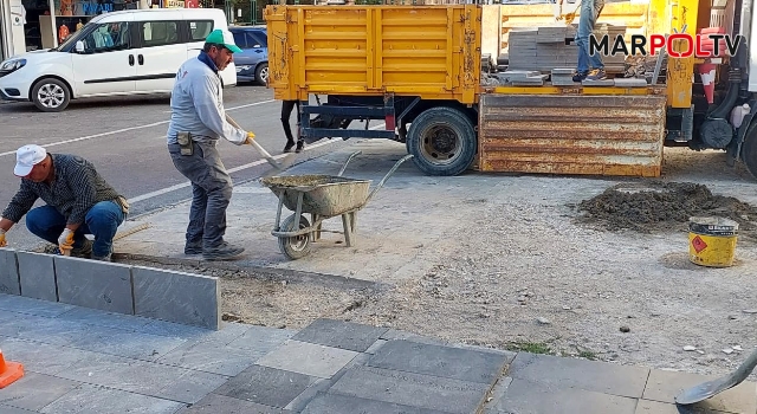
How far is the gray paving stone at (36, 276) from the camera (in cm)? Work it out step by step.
Endpoints: (37, 252), (37, 299)
Physical size ≈ 32.4 cm
Size in the image = 299 - 252 = 47 px
Focal length ≈ 800 px
Depth = focal length * physical size / size in the image = 800 * 32.4 / 47 = 551.5 cm
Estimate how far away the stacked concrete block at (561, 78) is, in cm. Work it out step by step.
Endpoints: (550, 72), (574, 72)
Physical size ≈ 29.4 cm
Size in the image = 574 - 550 = 24 px
Depth = focal length * physical size / size in the image = 800 * 29.4 / 24 = 980.0 cm
